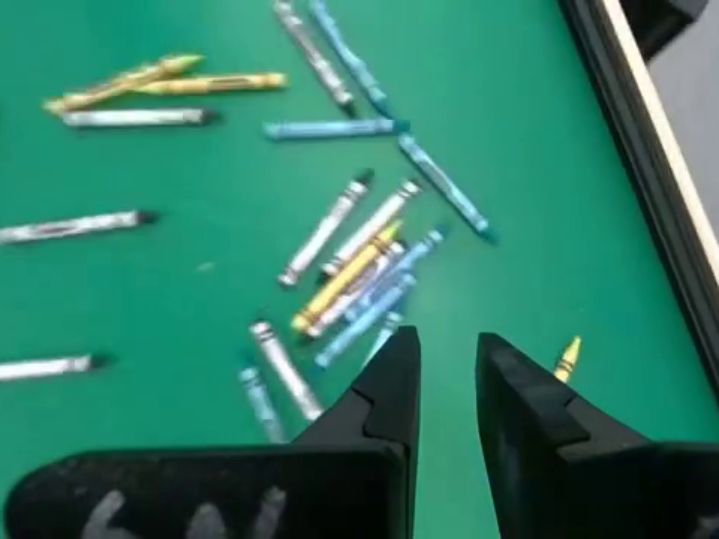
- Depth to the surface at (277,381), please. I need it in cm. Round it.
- ~30 cm
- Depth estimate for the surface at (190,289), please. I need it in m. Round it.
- ~0.30 m
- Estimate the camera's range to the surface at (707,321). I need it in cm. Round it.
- ~28 cm
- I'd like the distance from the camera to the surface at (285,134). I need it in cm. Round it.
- ~31 cm
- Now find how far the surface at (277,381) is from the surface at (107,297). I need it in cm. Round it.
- ~11 cm
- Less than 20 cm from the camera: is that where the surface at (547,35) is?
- no
